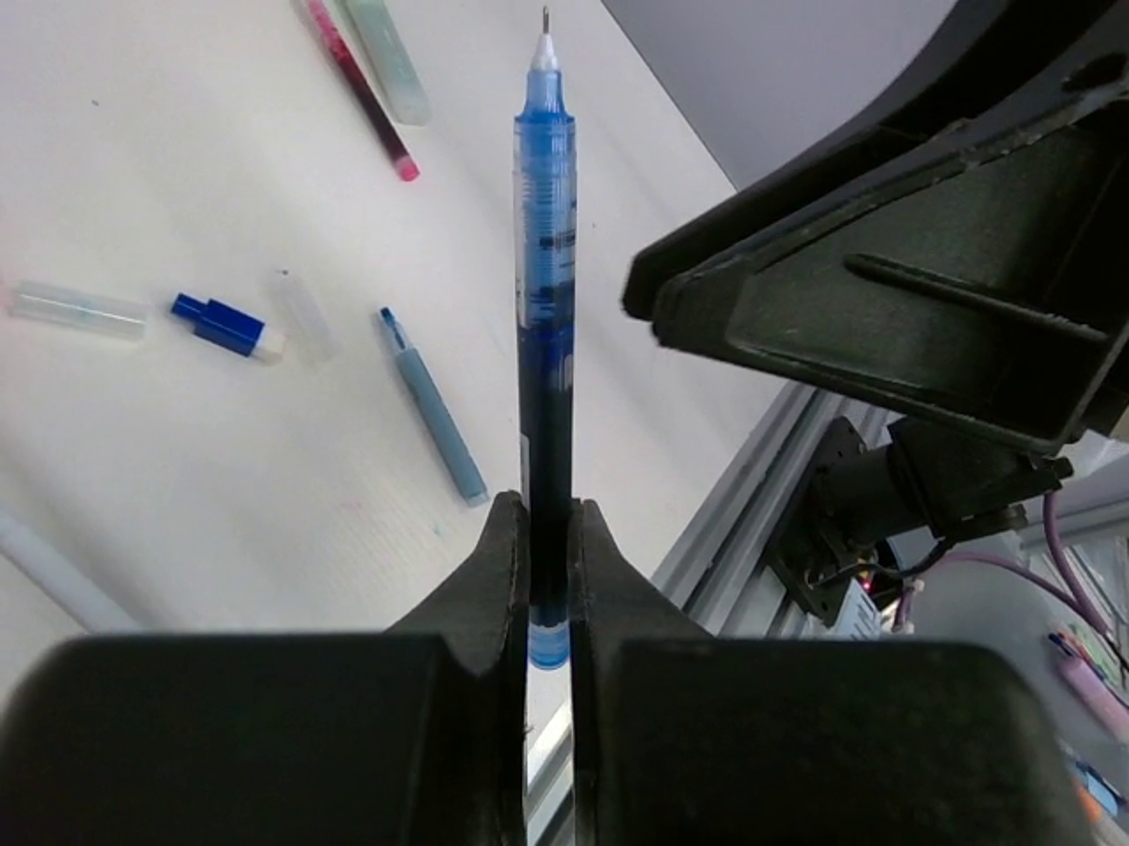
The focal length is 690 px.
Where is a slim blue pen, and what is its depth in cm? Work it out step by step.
Pixel: (410, 362)
Opposite edges: (382, 309), (479, 503)
Size in the image = sqrt((479 - 382)**2 + (503 - 309)**2) = 217 px
True size ~ 10.4 cm
Distance from the camera = focal length * true size / size in the image = 690 * 10.4 / 217 = 33.1 cm
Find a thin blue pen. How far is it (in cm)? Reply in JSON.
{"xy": [542, 127], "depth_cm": 9.7}
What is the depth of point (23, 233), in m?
0.246
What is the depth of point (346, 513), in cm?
28.2
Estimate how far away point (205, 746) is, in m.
0.031
